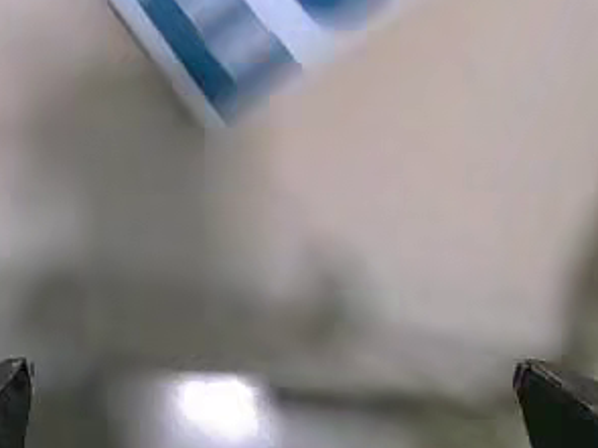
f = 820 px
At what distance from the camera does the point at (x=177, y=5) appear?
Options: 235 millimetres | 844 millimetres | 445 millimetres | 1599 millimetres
235 millimetres
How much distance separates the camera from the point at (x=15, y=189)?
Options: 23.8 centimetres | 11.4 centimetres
23.8 centimetres
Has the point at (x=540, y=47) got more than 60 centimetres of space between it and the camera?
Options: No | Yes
No
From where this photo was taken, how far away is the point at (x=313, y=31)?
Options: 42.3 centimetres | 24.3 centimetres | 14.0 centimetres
24.3 centimetres
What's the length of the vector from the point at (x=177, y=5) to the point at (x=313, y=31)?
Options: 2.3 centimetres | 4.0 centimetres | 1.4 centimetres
4.0 centimetres
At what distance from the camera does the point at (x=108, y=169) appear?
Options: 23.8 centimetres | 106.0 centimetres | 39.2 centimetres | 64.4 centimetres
23.8 centimetres
